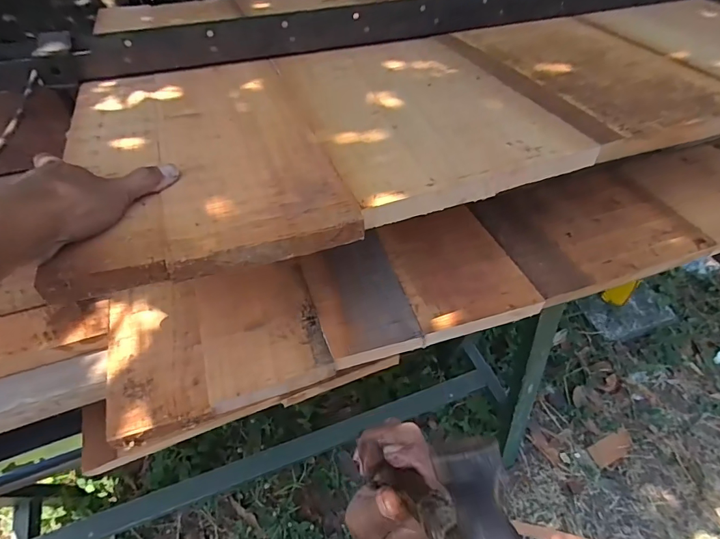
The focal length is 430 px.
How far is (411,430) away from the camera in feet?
1.020

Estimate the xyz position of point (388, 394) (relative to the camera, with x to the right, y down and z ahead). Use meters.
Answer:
(0.091, 0.406, 1.393)

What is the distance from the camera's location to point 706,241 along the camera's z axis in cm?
53.0

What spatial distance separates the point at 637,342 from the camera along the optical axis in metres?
1.547

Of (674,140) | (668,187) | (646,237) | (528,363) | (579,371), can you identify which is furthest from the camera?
(579,371)

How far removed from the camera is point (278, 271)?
19.69 inches

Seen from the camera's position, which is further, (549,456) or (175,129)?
(549,456)

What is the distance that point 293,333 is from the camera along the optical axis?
44.3 centimetres

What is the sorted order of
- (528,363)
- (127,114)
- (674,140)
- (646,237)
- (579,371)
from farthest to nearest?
1. (579,371)
2. (528,363)
3. (646,237)
4. (127,114)
5. (674,140)

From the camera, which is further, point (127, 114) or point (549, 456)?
point (549, 456)

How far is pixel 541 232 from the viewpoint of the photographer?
0.547 m

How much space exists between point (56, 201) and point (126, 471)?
4.241ft

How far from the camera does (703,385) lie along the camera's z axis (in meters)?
1.464

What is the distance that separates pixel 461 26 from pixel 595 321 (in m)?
1.317

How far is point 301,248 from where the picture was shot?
32.6 cm

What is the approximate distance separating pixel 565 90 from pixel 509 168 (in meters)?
0.174

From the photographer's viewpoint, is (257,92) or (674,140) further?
(257,92)

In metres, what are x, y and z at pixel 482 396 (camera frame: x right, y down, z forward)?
(0.373, 0.386, 1.311)

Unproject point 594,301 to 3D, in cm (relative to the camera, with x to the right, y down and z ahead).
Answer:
(86.6, 11.8, 159.6)

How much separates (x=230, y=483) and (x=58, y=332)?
2.917 ft

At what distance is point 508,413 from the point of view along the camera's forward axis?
3.748ft

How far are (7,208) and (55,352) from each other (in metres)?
0.252

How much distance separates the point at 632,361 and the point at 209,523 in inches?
56.96
